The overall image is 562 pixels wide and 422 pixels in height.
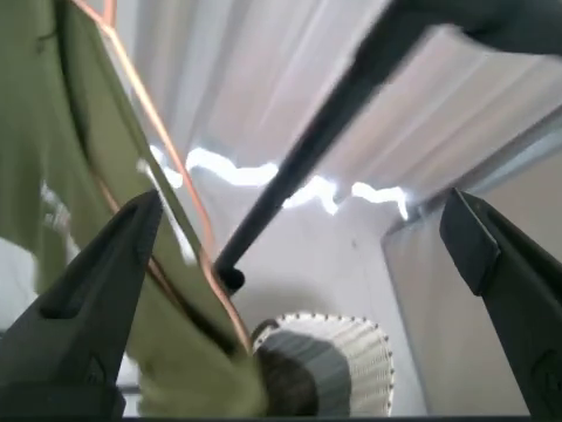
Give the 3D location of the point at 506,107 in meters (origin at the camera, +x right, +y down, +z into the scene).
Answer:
(0.690, -0.318, 1.162)

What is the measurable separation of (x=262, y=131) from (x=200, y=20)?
1.427ft

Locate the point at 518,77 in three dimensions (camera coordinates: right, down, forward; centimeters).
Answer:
(66.1, -37.1, 105.6)

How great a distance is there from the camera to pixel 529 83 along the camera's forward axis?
1.077 meters

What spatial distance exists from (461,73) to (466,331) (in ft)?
2.541

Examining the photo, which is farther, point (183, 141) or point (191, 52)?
point (183, 141)

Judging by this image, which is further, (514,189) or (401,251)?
(401,251)

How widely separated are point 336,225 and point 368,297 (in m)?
0.304

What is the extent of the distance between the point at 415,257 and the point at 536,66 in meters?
0.711

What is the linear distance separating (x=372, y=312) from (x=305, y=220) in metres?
0.423

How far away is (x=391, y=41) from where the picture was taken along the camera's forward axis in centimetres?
18.6

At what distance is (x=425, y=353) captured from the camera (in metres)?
1.306

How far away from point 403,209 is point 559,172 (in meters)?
0.713

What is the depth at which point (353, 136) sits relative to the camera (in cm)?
125.1

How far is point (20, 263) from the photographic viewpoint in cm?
101.2

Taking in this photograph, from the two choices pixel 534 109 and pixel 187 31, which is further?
pixel 534 109

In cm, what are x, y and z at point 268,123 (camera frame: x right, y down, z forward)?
(-4.1, -27.5, 118.4)

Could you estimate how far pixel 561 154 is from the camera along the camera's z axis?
104.9 cm

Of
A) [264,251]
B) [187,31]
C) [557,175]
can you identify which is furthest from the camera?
[264,251]

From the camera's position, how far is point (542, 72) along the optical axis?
104.4cm

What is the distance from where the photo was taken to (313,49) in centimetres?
93.8

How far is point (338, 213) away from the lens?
157.3cm

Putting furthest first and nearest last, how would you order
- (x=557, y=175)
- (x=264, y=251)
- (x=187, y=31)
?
1. (x=264, y=251)
2. (x=557, y=175)
3. (x=187, y=31)
